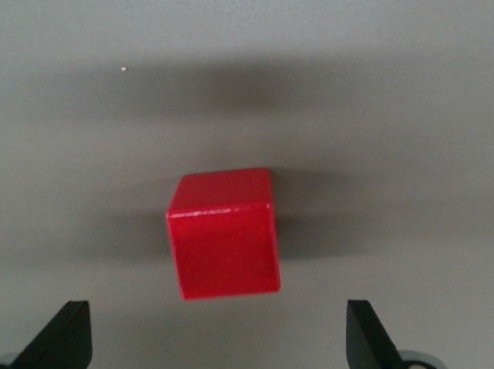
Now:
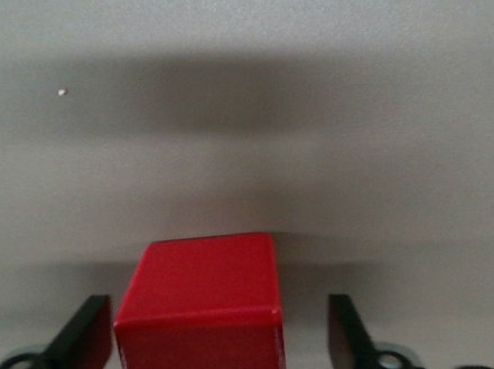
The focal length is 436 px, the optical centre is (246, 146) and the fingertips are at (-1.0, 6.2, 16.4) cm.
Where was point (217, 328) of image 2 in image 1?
[232, 217]
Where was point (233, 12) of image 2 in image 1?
[240, 13]
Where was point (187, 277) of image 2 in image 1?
[211, 192]
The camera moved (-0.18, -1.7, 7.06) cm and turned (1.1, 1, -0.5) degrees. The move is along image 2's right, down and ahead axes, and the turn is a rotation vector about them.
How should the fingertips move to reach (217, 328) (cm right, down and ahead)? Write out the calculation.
Same point in image 1: (232, 217)
Lens distortion: small
With the camera's turn undone = (232, 217) rotated by (-1.1, -1, 0.5) degrees = (224, 226)
Shift in y = 226 - 328 = -102 px
Pixels from centre = 226 - 146 = 80 px
Depth = (focal length * move down - pixels from centre * move ahead) / shift = (436 * (-1.7) - 80 * 7.06) / (-102) = (-741.2 - 564.8) / (-102) = -1306 / (-102) = 12.8 cm
Right of the camera = (x - centre x) * depth / focal length = (217 - 246) * 12.8 / 436 = -0.9 cm
Down from the camera = (y - centre y) * depth / focal length = (328 - 146) * 12.8 / 436 = 5.3 cm
Offset = (right, down, depth) - fingertips = (-0.9, 5.3, 12.8) - (-1.0, 6.2, 16.4) = (0.1, -0.9, -3.6) cm
Would closing now pinch that exact spot? maybe
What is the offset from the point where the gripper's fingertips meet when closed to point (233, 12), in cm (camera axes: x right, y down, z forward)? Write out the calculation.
Same point in image 1: (240, 13)
Lens distortion: small, but there's too little parallax to triangulate reliably
Estimated depth ≈ 14.6 cm
Right of the camera = (x - centre x) * depth / focal length = (233 - 246) * 14.6 / 436 = -0.4 cm
Down from the camera = (y - centre y) * depth / focal length = (12 - 146) * 14.6 / 436 = -4.5 cm
Offset = (right, down, depth) - fingertips = (-0.4, -4.5, 14.6) - (-1.0, 6.2, 16.4) = (0.6, -10.7, -1.8) cm
Would closing now pinch that exact spot? no
